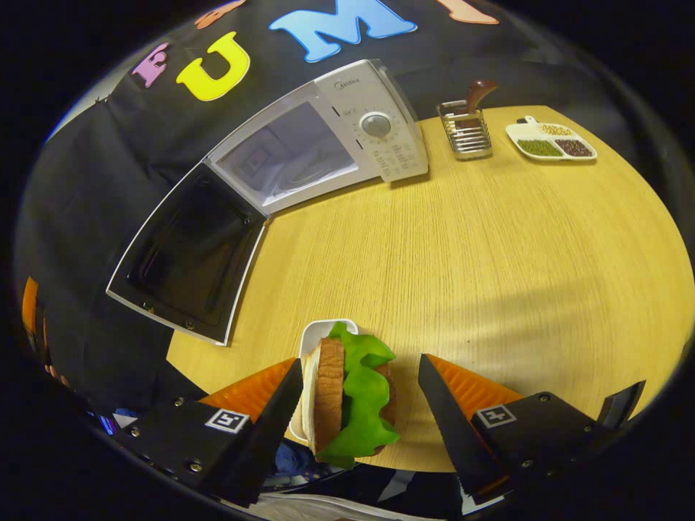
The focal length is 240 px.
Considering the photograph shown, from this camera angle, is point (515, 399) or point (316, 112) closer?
point (515, 399)

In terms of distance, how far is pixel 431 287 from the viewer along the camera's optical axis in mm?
238

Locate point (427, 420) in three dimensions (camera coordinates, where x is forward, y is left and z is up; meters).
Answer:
(0.157, -0.072, -0.167)

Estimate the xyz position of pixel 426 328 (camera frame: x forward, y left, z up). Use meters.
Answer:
(0.214, -0.079, -0.078)

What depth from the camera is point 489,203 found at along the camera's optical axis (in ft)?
0.848

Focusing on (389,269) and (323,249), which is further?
(323,249)

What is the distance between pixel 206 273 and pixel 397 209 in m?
0.337

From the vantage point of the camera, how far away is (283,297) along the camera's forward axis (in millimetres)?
343

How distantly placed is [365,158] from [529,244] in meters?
0.282

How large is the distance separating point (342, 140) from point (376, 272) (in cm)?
23.7

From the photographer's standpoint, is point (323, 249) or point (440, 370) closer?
point (440, 370)

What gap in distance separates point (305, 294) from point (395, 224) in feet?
0.558

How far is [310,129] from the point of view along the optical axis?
0.372m

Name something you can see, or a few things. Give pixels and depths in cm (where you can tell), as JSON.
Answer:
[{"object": "wooden table", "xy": [509, 276], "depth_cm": 19.8}, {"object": "wire utensil holder", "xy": [464, 129]}, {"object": "white microwave", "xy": [328, 137], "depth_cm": 39.5}, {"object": "small white tray", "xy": [316, 333]}]

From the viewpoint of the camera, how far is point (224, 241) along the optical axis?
39.5 cm

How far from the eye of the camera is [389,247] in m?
0.298

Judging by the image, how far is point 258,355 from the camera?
30.2cm

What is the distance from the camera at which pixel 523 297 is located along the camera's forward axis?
0.179 m
